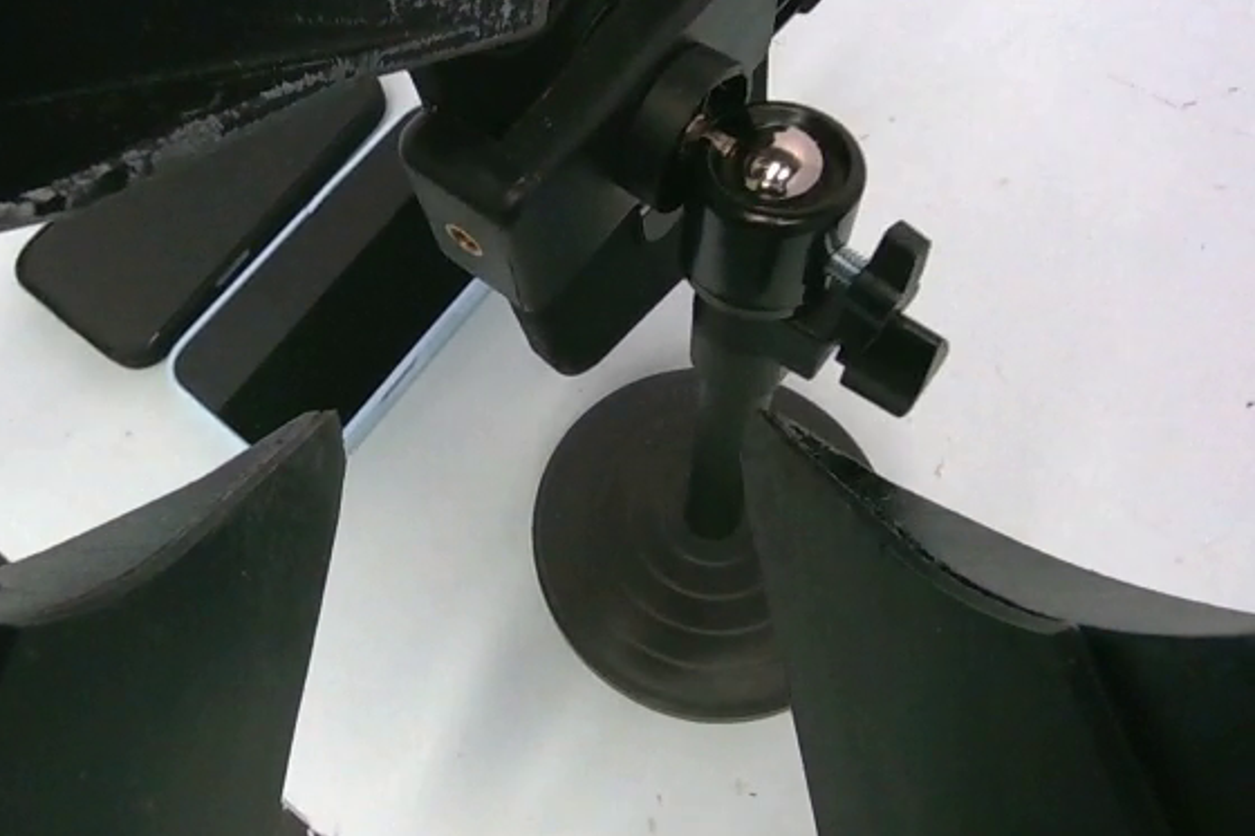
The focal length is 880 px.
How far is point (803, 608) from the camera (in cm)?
11.6
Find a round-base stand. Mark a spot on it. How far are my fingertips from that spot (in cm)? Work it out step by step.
Where the fingertips would meet: at (540, 435), depth ~ 14.9 cm
Round-base stand: at (655, 604), depth ~ 28.2 cm
Forward = object depth - fingertip depth = 28.2 - 14.9 = 13.3 cm
Right of the fingertips ~ 3.6 cm
Down from the fingertips ~ 6.9 cm
Distance = sqrt(forward**2 + right**2 + down**2) = sqrt(13.3**2 + 3.6**2 + 6.9**2) = 15.4 cm
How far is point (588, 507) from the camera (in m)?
0.296
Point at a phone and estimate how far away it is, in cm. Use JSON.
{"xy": [355, 296], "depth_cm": 32.5}
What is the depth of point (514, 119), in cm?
13.6
